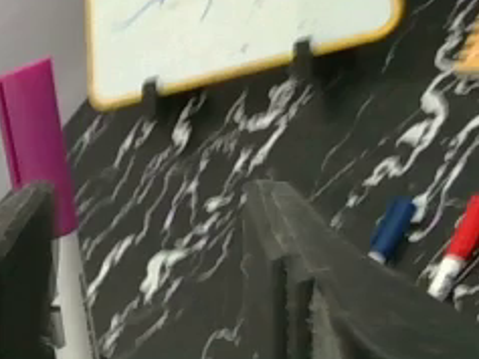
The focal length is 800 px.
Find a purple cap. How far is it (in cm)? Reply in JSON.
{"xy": [23, 93], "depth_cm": 17.6}
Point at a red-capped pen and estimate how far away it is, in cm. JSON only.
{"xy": [477, 214], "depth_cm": 42.1}
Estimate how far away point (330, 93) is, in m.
0.584
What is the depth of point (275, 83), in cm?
63.2
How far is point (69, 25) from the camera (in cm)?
81.9
